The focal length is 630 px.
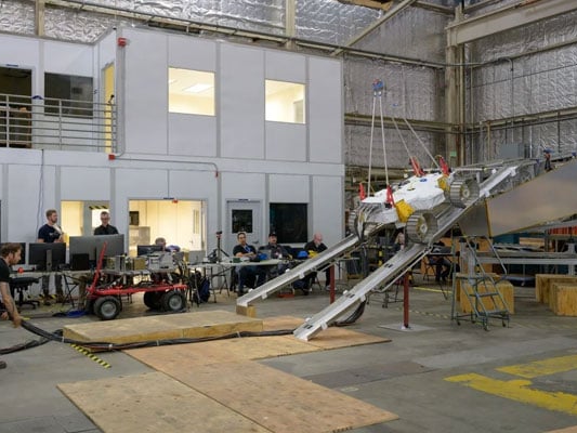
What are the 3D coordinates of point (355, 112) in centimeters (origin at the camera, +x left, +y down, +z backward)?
(-247, -386, -2328)

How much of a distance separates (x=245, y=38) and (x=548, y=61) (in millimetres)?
10760

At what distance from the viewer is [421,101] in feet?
82.8

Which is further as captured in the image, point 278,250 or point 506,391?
point 278,250

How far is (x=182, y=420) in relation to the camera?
5.38 meters

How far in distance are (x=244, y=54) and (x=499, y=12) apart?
11057 mm

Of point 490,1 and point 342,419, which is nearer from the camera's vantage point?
point 342,419

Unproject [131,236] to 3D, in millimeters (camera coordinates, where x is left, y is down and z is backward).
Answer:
(3891, 496, -15350)

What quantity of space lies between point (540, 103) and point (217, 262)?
15029 mm

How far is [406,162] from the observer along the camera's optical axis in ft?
80.3

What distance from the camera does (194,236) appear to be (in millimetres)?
16009

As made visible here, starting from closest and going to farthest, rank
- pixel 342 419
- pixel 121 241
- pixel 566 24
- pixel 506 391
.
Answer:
1. pixel 342 419
2. pixel 506 391
3. pixel 121 241
4. pixel 566 24

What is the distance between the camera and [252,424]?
17.4ft

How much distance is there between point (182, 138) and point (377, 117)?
33.1 feet

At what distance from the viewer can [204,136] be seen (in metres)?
15.8

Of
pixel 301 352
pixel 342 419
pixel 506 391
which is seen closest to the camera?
pixel 342 419

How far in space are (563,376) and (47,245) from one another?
347 inches

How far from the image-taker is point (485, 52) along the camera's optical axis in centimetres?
2483

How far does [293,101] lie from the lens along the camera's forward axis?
17.7m

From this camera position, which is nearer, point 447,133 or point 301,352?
point 301,352

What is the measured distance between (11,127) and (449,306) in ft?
34.6

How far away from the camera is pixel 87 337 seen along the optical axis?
831 cm

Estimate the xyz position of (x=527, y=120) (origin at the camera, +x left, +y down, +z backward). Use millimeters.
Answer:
(-8650, -3471, -23144)
